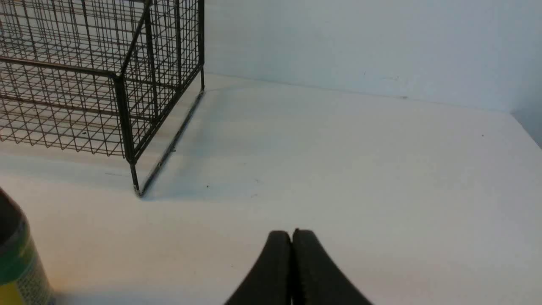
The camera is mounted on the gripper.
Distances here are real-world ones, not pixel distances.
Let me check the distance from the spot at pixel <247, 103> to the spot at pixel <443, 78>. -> 10.3 in.
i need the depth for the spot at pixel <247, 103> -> 19.6 in.
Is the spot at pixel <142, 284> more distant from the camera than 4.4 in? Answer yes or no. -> Yes.
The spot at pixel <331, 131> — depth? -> 17.9 in.
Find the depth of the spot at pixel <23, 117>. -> 15.9 in.
